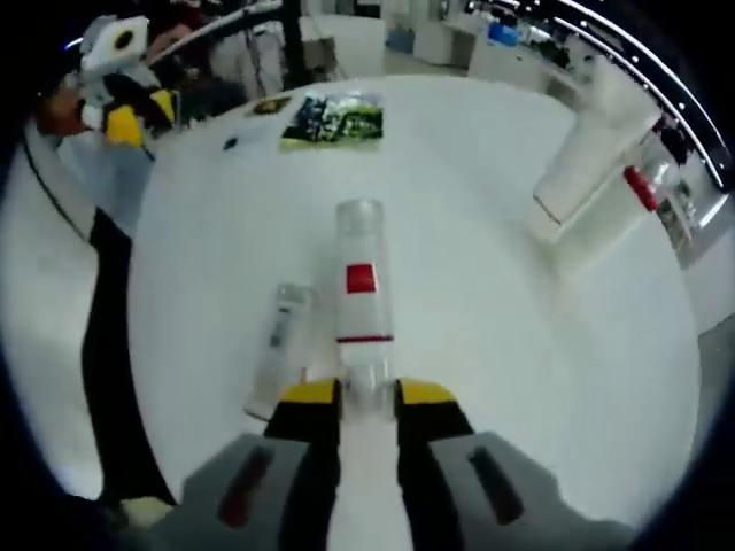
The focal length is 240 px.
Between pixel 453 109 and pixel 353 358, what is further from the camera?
pixel 453 109

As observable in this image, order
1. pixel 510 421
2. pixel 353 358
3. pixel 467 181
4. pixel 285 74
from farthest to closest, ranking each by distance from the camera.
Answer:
1. pixel 285 74
2. pixel 467 181
3. pixel 510 421
4. pixel 353 358

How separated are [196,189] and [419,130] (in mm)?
273

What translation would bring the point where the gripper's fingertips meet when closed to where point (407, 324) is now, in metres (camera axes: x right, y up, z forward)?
(0.014, 0.021, 0.029)

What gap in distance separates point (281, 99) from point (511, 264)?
39.6 centimetres

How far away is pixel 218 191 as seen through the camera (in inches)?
8.06

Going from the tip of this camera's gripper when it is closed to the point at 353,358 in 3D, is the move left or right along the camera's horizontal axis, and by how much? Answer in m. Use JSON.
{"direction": "left", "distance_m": 0.018}

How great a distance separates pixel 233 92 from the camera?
0.98m

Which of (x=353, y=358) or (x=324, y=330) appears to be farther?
(x=324, y=330)

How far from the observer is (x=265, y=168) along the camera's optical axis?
21.8 centimetres

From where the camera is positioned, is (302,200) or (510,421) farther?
(302,200)

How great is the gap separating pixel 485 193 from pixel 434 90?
0.28 metres

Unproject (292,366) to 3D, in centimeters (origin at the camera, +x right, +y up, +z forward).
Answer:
(-4.1, -5.0, 11.7)

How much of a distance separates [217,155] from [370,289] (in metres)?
0.27

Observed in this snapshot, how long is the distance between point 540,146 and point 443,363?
1.251 feet

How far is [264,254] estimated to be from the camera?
175 mm

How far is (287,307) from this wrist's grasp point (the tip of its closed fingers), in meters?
0.07

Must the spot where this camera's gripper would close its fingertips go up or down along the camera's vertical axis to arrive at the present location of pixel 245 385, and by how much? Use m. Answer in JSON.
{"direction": "down", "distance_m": 0.020}

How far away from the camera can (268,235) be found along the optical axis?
182mm

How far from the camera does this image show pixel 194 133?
26.5 centimetres

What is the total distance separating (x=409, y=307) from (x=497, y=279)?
7.9 centimetres

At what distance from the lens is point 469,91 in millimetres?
351

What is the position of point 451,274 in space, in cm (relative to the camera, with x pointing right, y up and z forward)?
(6.3, -0.2, 17.4)

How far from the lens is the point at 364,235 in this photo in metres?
0.12

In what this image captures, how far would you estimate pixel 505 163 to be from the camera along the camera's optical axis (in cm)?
24.3

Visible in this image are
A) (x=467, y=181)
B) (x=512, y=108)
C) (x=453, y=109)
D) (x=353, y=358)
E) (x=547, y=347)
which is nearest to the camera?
(x=353, y=358)

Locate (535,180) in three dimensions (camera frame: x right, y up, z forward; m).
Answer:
(0.212, 0.117, 0.235)
